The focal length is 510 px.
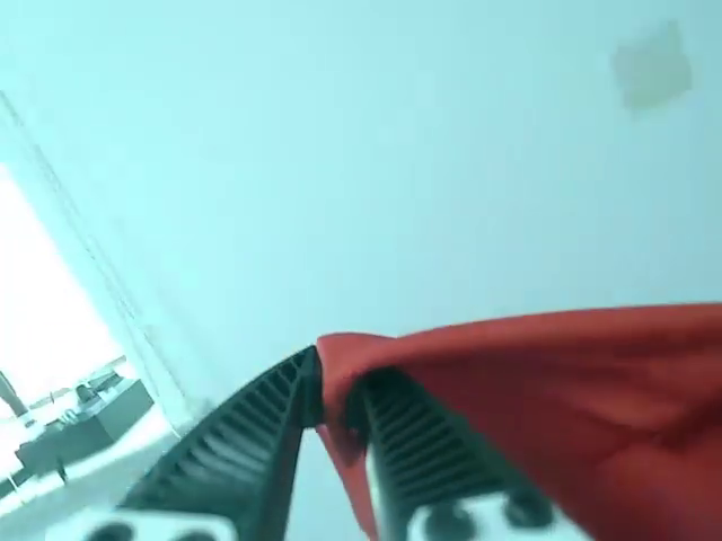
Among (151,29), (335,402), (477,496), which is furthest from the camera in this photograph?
(151,29)

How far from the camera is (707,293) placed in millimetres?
538

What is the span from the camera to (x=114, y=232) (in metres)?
0.552

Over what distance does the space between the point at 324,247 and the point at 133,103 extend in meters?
0.246

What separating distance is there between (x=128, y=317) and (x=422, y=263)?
32.3 centimetres

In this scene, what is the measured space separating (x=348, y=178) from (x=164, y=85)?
0.689 feet

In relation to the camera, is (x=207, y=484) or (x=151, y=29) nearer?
(x=207, y=484)

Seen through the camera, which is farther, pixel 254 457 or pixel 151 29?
pixel 151 29

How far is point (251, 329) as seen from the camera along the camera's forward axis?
22.39 inches

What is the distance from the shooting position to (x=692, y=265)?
53.5 cm

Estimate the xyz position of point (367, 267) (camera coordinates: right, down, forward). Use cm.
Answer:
(0.9, -0.5, 55.1)

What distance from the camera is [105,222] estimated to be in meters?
0.550

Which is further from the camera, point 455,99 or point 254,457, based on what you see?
point 455,99

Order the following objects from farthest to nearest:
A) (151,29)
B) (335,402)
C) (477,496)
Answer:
(151,29) > (335,402) > (477,496)

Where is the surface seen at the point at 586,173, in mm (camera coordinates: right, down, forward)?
(234, -102, 526)

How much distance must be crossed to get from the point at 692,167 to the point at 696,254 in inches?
3.55

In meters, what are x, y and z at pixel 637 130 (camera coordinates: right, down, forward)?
(0.281, -0.143, 0.515)

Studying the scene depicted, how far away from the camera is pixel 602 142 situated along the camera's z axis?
0.519m

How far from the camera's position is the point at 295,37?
51.1cm

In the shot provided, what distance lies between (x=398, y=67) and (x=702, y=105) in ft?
1.000

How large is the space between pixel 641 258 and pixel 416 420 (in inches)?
20.64

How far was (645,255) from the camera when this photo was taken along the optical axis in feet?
1.762

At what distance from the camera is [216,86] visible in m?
0.523
